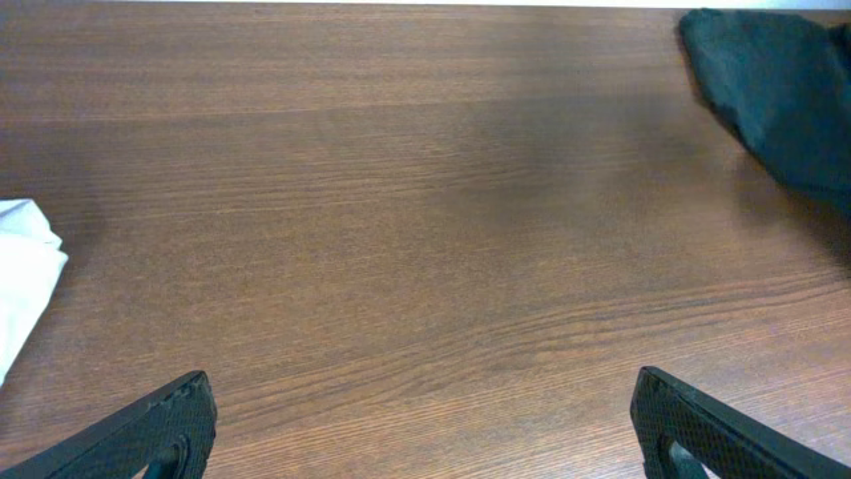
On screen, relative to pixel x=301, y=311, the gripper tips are lower.
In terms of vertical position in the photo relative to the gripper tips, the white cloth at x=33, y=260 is further up.
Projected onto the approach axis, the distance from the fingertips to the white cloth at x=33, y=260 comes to 17.5 cm.
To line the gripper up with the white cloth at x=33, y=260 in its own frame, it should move 25.9 cm to the left and 6.3 cm down.
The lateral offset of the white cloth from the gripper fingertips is 25.9 cm to the left.
